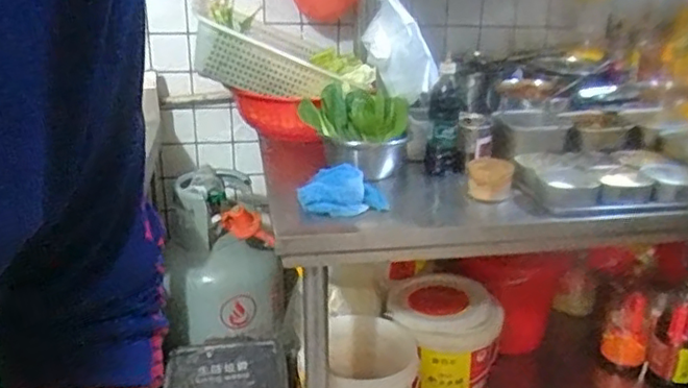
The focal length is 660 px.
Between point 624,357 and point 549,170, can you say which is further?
point 624,357

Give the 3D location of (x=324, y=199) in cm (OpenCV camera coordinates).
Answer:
(-3.4, 1.0, 117.8)

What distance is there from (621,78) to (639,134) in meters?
0.426

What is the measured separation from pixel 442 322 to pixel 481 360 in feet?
0.485

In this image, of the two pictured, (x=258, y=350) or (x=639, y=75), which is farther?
(x=639, y=75)

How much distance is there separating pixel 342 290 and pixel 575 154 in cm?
60.2

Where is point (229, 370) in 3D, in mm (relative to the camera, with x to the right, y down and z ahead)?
(-260, 403, 1509)

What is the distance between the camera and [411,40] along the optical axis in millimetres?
1372

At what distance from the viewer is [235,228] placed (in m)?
1.546

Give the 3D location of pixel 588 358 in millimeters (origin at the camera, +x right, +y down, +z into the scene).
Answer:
(690, 464, 1869)

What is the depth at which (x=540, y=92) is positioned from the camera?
5.328 ft

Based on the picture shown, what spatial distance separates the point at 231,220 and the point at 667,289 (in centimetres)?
113.5

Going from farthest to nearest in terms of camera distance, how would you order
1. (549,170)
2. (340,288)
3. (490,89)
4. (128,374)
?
(490,89)
(340,288)
(549,170)
(128,374)

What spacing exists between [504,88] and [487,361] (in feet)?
2.270

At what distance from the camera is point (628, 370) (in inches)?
70.27

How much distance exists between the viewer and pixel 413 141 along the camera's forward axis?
1.431 meters

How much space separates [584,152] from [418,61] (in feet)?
1.252

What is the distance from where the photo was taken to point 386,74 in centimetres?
137.3

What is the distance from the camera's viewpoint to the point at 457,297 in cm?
164.6

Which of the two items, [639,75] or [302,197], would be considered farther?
[639,75]

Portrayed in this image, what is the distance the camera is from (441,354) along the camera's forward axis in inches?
61.20

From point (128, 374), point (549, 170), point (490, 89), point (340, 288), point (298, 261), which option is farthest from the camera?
point (490, 89)

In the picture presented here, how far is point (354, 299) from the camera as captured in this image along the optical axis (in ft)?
5.106
